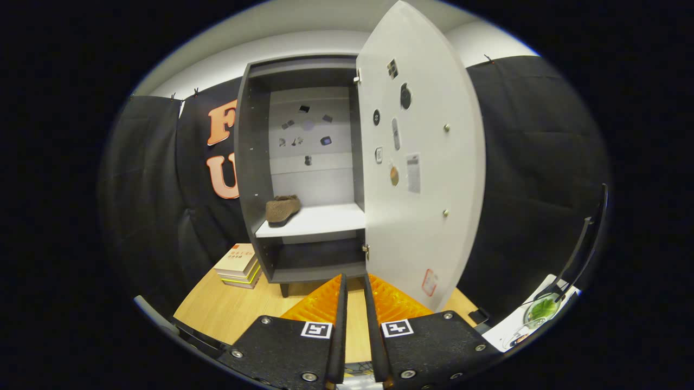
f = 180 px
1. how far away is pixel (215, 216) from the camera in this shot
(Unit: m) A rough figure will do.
About 0.63m.
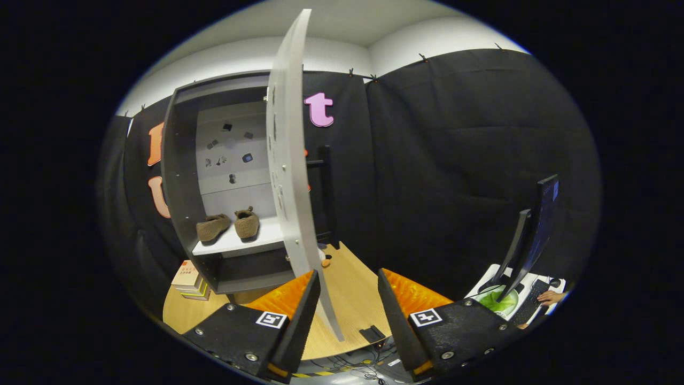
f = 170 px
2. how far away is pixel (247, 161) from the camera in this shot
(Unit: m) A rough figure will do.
About 0.65m.
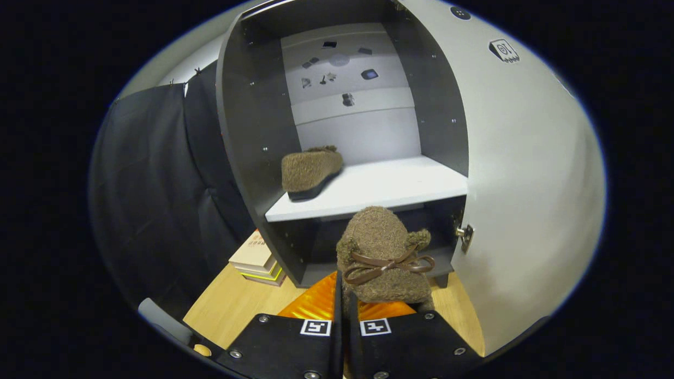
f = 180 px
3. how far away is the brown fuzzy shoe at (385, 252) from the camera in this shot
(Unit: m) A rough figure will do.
About 0.12m.
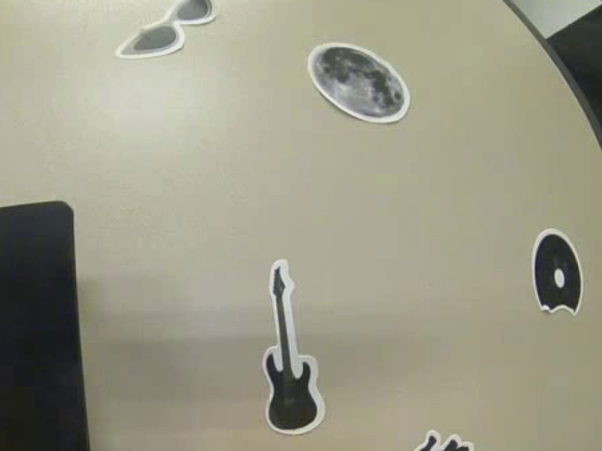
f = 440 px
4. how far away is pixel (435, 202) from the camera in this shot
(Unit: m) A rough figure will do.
About 0.20m.
